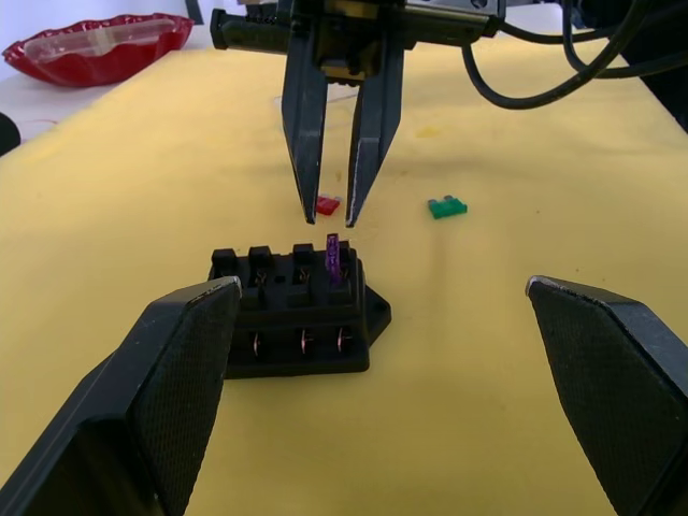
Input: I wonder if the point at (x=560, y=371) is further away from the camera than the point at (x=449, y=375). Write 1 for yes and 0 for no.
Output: 0
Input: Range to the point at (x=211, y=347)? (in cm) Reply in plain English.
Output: The camera is 8 cm from the point at (x=211, y=347).
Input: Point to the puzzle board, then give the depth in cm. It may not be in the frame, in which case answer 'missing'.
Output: missing
